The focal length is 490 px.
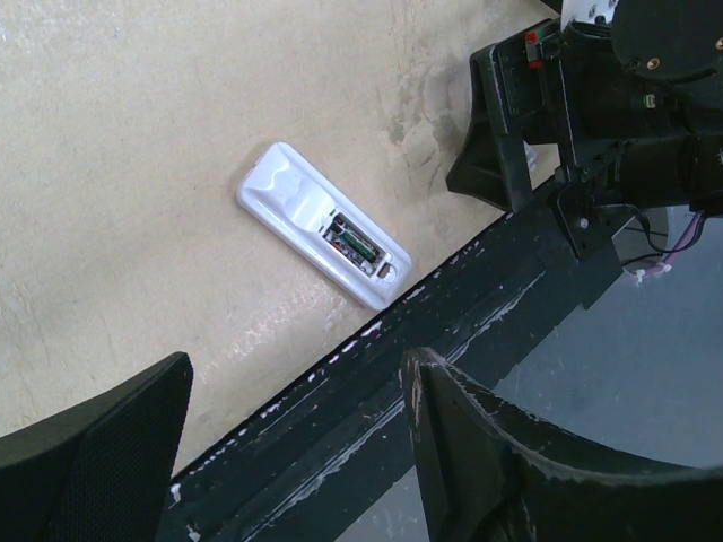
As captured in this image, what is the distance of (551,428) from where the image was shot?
90 millimetres

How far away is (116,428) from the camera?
0.283 ft

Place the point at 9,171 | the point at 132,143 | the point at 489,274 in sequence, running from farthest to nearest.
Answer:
1. the point at 489,274
2. the point at 132,143
3. the point at 9,171

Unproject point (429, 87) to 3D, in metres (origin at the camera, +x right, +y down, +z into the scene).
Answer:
(0.052, -0.140, 0.376)

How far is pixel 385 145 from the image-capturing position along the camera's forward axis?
0.359 metres

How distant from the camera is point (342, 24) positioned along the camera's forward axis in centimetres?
33.8

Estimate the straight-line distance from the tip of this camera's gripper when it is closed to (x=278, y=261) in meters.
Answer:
0.180

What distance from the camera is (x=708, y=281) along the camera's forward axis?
56.4 cm

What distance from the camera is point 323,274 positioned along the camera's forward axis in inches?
13.26

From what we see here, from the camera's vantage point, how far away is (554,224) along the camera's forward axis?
44.1 centimetres

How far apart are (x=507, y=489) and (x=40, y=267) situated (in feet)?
0.881

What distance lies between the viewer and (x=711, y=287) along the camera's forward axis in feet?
1.863

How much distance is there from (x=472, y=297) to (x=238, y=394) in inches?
7.90

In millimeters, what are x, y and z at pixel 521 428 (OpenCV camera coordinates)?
(28, 28, 87)

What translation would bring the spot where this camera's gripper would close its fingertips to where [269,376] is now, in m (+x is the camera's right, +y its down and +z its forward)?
(-0.044, 0.045, 0.172)

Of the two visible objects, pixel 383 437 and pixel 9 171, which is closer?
pixel 9 171

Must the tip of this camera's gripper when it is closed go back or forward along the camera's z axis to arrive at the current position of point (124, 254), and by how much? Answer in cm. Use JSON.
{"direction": "forward", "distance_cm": 12.6}

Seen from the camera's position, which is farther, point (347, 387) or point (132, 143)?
point (347, 387)

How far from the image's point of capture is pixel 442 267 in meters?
0.388

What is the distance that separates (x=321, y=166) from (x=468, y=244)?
14.2cm

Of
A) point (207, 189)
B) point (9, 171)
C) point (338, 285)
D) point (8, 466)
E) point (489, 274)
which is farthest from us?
point (489, 274)

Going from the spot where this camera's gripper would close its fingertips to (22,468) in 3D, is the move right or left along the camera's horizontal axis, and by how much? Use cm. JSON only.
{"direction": "left", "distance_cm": 2.6}

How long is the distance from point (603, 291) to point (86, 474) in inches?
19.07

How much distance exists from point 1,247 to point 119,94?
0.348 ft

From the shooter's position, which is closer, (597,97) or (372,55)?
(597,97)

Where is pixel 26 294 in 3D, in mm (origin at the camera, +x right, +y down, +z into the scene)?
(-181, 13, 249)

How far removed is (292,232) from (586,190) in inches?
11.53
